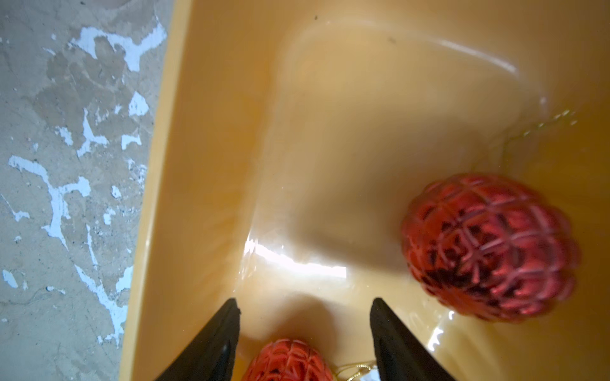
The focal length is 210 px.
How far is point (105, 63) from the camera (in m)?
0.138
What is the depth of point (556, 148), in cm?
9.6
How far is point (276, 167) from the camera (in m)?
0.127
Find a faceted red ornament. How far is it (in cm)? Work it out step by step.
Pixel: (490, 248)
Edges: (473, 314), (507, 178)
Span in the image = sqrt((507 - 473)**2 + (314 - 178)**2) = 140 px
Physical span ~ 4.8 cm
Depth = focal length * physical span / span in the image = 210 * 4.8 / 140 = 7.2 cm
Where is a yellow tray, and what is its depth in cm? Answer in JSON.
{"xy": [325, 105], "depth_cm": 11.8}
